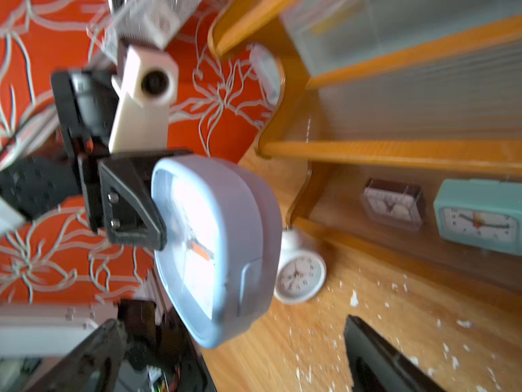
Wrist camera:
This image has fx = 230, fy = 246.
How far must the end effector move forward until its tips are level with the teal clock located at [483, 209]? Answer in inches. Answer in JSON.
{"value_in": 4.6}
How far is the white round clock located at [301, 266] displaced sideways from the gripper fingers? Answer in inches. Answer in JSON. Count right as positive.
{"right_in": 3.7}
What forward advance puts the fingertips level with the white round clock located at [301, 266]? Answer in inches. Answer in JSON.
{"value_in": 7.2}
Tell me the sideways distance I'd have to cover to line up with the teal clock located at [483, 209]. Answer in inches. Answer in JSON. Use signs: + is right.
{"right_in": 8.7}
